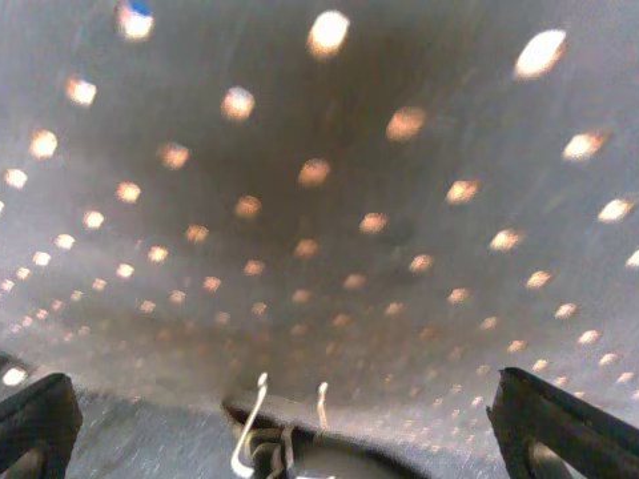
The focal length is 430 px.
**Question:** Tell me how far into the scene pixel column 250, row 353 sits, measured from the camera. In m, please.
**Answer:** ~0.177 m.

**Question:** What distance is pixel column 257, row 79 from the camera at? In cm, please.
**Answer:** ~7.3 cm.

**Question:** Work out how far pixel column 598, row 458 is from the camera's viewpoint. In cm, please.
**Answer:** ~6.6 cm.

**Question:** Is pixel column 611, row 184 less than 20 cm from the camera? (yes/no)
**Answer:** Yes.

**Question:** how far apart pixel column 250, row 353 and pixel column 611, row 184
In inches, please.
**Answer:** ~5.3 in.

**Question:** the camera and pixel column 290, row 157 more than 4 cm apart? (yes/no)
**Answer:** Yes.

